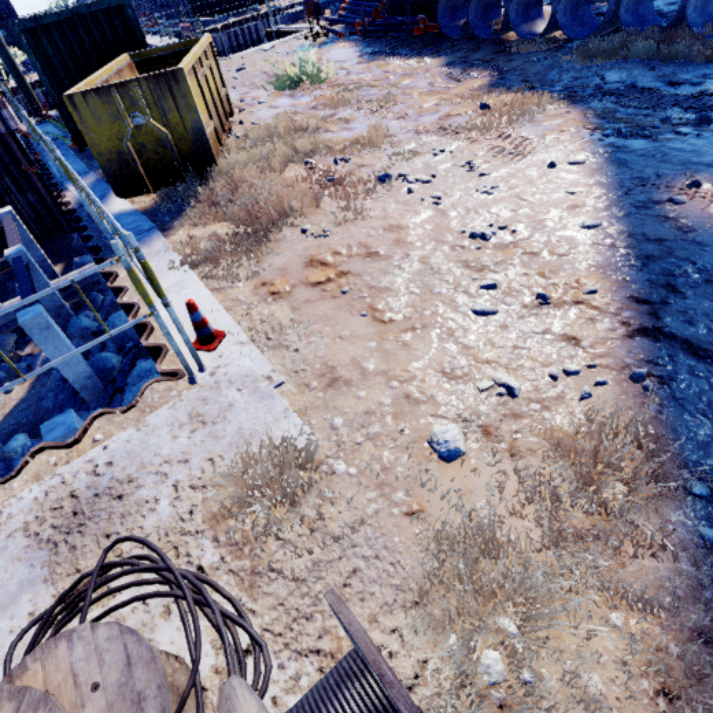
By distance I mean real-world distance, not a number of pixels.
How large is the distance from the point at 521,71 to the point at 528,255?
6.76m

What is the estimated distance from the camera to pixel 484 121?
7.17 metres

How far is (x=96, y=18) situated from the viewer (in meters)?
8.69

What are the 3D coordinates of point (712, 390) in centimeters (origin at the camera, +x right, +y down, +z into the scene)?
(234, 21, 306)

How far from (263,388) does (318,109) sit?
8403mm

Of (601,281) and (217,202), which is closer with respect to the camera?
(601,281)

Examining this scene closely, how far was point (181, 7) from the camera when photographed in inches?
980

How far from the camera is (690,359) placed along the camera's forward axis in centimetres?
326

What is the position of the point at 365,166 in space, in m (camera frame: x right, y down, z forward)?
(0.13, -2.94, 6.61)

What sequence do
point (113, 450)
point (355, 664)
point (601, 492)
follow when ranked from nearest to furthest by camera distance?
point (355, 664) < point (601, 492) < point (113, 450)

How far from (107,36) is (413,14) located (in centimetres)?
1010

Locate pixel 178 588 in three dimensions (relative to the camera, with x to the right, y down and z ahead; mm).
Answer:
(-1001, 1295, 2492)

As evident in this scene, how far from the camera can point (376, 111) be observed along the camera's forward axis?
343 inches

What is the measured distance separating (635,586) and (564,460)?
68 centimetres

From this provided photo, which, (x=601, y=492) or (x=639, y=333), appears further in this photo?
(x=639, y=333)

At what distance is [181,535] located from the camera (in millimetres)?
2835

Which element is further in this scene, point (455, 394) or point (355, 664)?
point (455, 394)

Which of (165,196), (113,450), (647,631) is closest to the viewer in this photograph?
(647,631)

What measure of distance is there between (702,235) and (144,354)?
1395cm

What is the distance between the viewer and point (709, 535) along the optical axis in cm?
237

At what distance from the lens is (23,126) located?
13419mm

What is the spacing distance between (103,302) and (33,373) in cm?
1584

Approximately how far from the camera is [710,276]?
3.80m
